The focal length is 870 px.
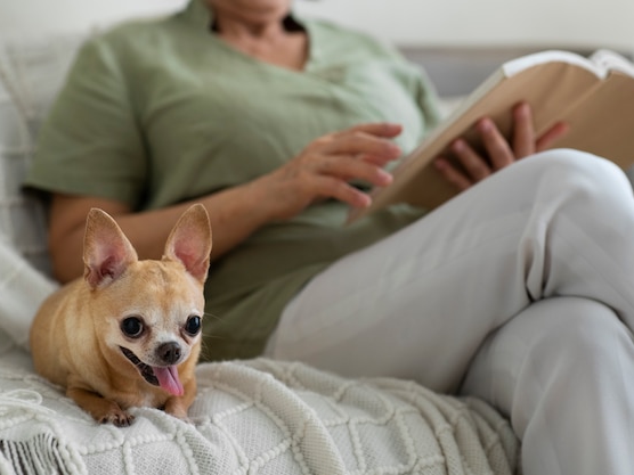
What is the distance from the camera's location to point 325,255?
1183mm

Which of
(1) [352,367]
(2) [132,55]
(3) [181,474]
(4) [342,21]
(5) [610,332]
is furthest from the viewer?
(4) [342,21]

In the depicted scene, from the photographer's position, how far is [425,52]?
1.78 m

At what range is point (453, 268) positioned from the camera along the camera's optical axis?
0.94m

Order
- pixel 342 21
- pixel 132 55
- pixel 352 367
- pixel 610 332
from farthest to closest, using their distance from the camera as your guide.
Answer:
pixel 342 21
pixel 132 55
pixel 352 367
pixel 610 332

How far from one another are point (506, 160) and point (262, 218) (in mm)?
321

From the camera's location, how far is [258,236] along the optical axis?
3.93ft

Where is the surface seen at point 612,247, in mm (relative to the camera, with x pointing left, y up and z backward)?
(-285, -10, -844)

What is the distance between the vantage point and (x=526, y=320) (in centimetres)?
90

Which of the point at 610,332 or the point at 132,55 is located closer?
the point at 610,332

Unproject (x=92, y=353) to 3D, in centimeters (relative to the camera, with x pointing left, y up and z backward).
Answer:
(18, -9, -68)

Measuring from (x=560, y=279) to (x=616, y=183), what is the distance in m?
0.11

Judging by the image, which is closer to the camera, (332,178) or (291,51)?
(332,178)

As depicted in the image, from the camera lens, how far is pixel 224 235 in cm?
111

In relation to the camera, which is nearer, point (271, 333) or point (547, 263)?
point (547, 263)

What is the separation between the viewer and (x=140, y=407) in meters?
0.71

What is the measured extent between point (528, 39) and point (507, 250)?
1.31 m

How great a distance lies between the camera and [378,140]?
1.04 meters

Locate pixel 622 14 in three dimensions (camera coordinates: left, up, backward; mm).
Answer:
(-745, 546, -2138)

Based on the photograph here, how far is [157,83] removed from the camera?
126cm

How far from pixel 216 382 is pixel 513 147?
1.75ft

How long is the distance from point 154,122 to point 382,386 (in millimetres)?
538

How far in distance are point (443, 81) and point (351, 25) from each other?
271 millimetres
